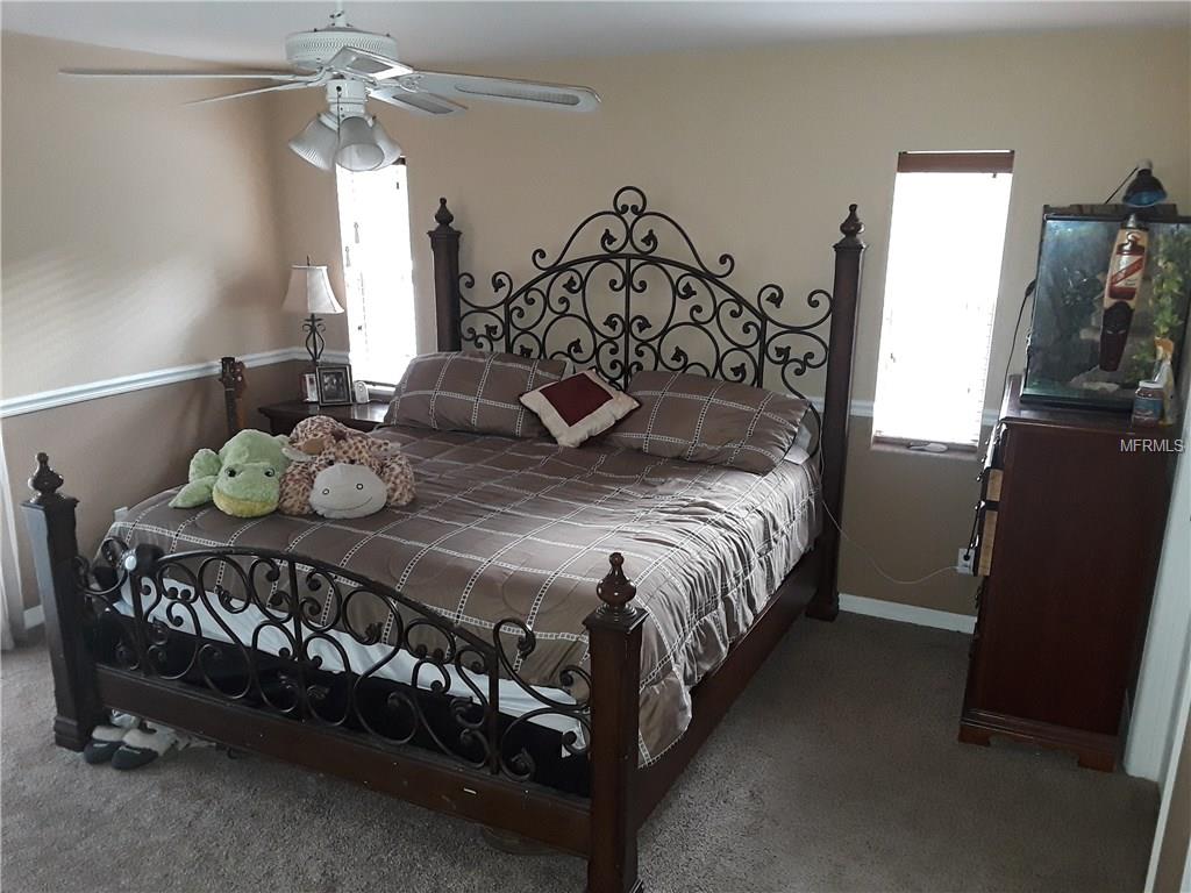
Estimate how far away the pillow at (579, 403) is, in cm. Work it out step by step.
Opposite edges: (552, 438), (631, 396)
Physical size ≈ 39.6 cm
Apparent size = √((631 - 552)² + (438 - 396)²) = 89 px
Focal length ≈ 960 px
Distance = focal length × physical size / apparent size = 960 × 39.6 / 89 = 427.1 cm
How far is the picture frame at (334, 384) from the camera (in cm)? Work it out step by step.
Opposite edges: (334, 363), (334, 405)
Physical size ≈ 22.7 cm
Apparent size = 405 - 363 = 42 px
Distance = focal length × physical size / apparent size = 960 × 22.7 / 42 = 518.9 cm
